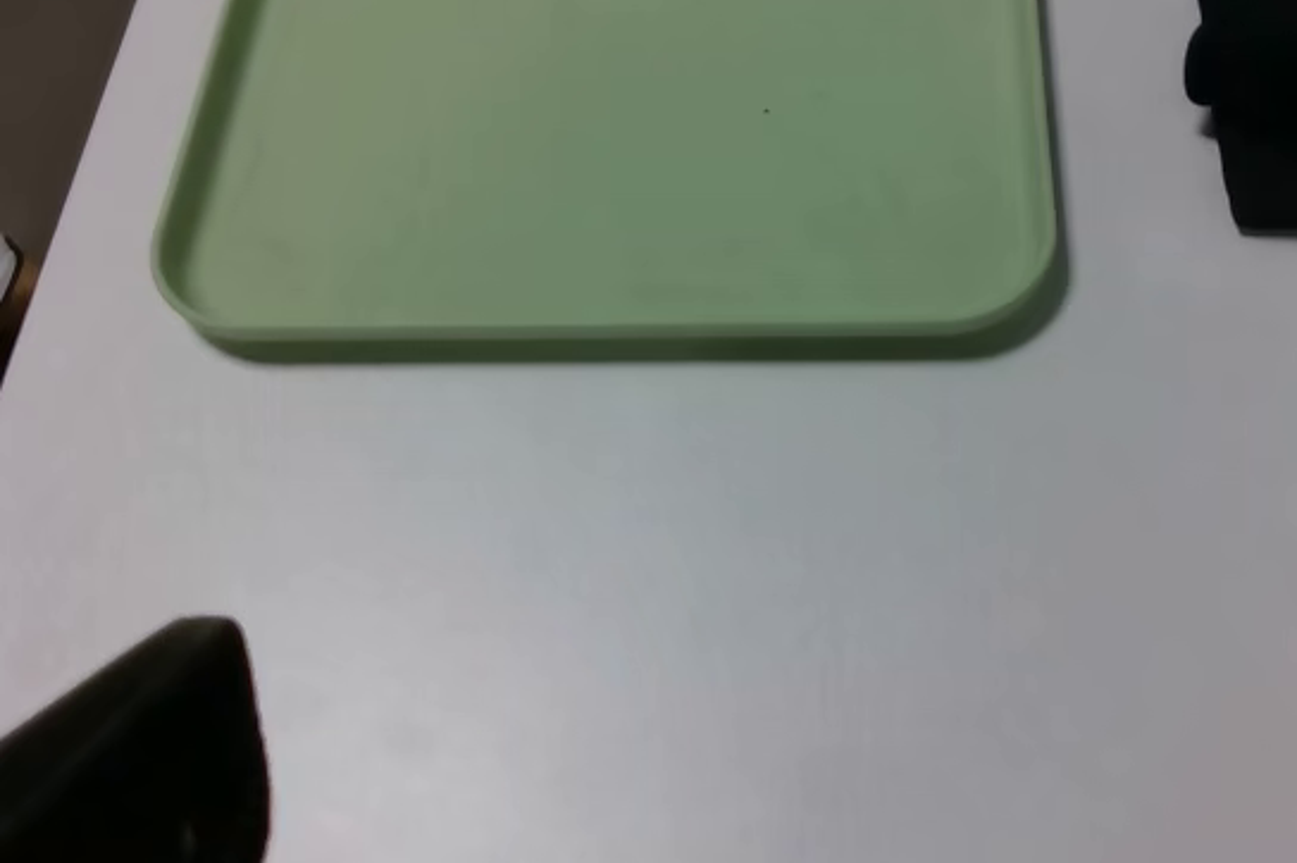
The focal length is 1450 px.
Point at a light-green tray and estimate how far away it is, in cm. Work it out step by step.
Pixel: (602, 56)
Edges: (214, 62), (1041, 45)
Size in pixels = sqrt((1041 - 214)^2 + (62 - 45)^2) = 827 px
Physical size ≈ 26.9 cm
Depth = focal length * physical size / size in pixels = 1450 * 26.9 / 827 = 47.2 cm
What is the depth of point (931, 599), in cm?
37.4
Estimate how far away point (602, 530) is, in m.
0.39
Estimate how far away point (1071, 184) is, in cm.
44.0
